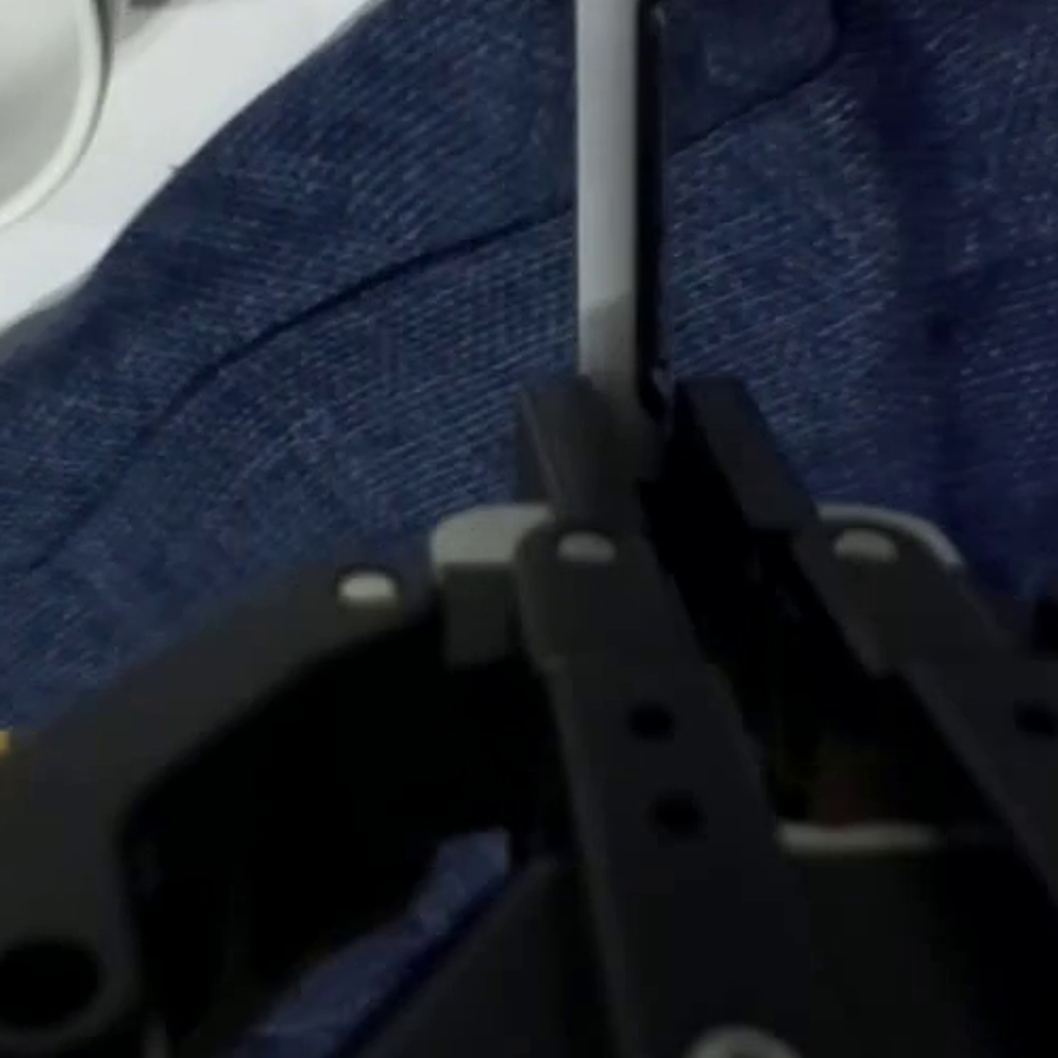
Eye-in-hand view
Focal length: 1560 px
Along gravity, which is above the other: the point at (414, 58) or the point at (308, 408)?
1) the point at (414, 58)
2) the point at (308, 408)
2) the point at (308, 408)

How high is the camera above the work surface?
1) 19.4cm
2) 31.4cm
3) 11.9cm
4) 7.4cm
2) 31.4cm

